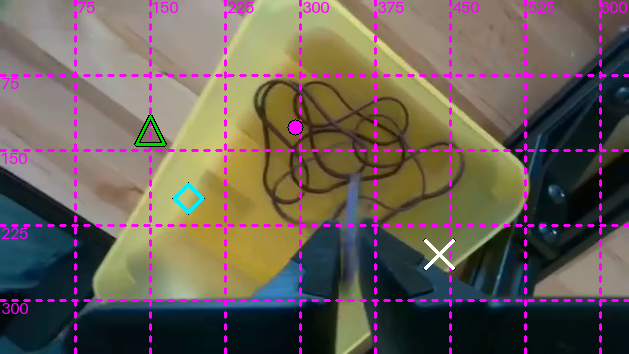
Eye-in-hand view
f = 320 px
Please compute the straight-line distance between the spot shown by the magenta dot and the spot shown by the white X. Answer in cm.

10.3 centimetres

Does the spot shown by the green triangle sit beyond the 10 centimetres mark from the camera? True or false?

true

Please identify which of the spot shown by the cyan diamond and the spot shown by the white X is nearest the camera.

the spot shown by the white X

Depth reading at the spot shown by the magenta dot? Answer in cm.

18.8 centimetres

